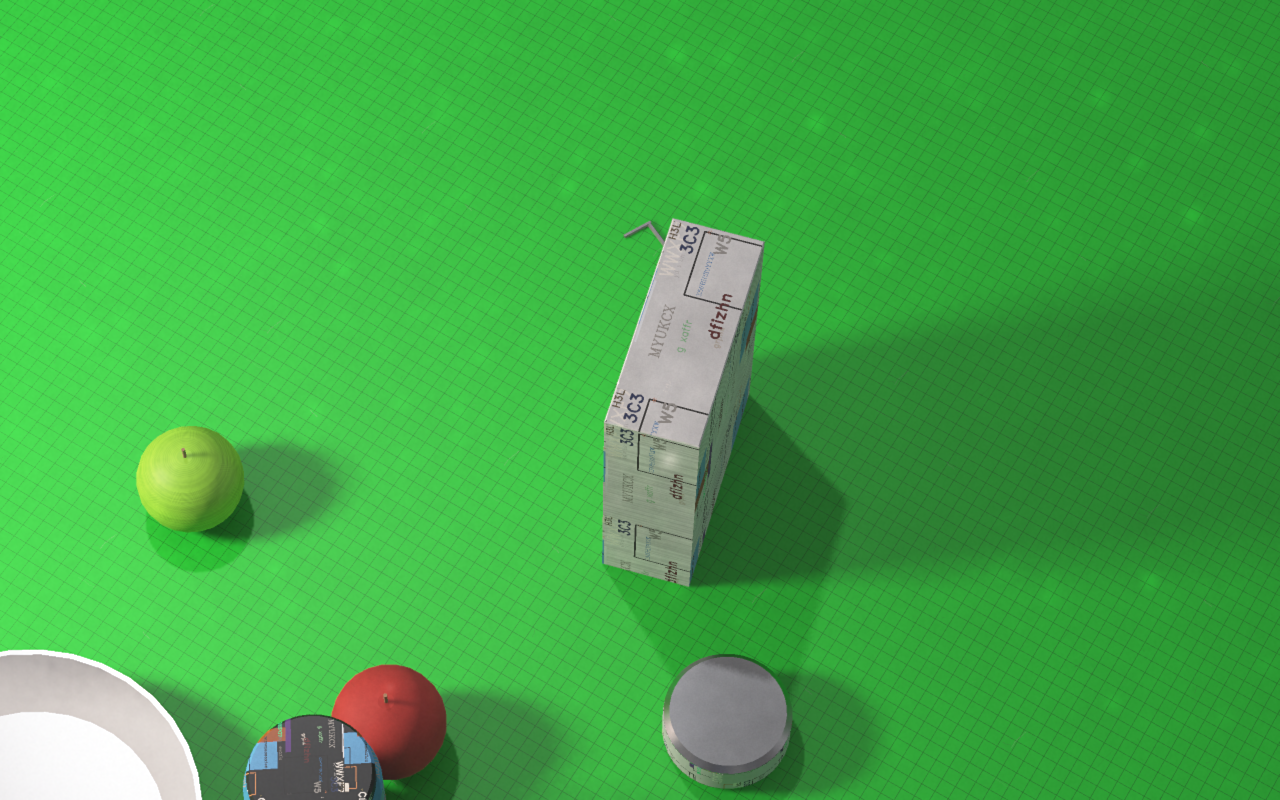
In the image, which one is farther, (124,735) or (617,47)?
(617,47)

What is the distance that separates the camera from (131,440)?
2.11 meters

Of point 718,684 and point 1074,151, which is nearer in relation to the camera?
point 718,684

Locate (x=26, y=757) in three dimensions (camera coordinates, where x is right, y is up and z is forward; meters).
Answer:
(-0.403, -0.235, 1.996)

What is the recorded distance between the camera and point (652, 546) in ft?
6.66

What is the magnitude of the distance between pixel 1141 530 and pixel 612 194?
1.491 feet

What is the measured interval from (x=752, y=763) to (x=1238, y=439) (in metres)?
0.43

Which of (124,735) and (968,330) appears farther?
(968,330)

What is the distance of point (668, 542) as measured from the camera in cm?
201.6

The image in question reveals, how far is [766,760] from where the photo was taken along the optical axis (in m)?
1.97

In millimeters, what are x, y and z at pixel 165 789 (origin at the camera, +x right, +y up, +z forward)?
(-309, -254, 1979)

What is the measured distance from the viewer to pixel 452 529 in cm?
208.6

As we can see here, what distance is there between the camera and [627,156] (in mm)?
2233

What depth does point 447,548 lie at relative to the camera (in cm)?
207.9

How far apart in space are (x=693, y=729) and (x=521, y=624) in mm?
150

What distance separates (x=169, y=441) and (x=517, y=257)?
30.2 centimetres

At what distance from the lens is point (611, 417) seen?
6.218 feet
